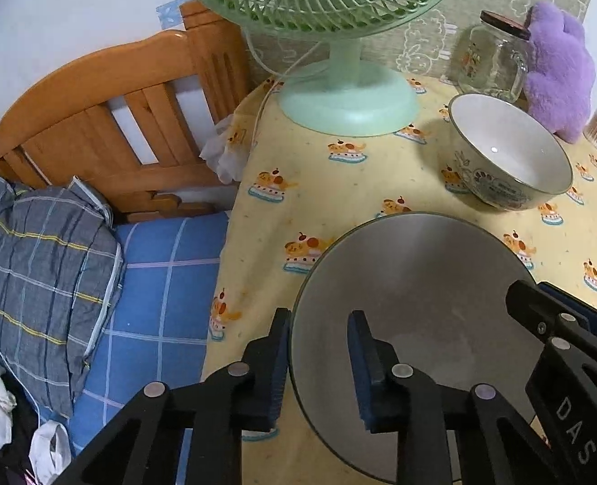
direct distance the large white ceramic bowl seen at 510,155–the point at 165,172 (inches): 24
distance from camera to the point at 385,82 (inches): 11
measured depth of the grey metal bowl seen at 415,282 (inches): 5
measured depth of the large white ceramic bowl seen at 510,155 (inches): 8
the point at 504,92 to the grey metal bowl seen at 415,282 straight line (inches): 13
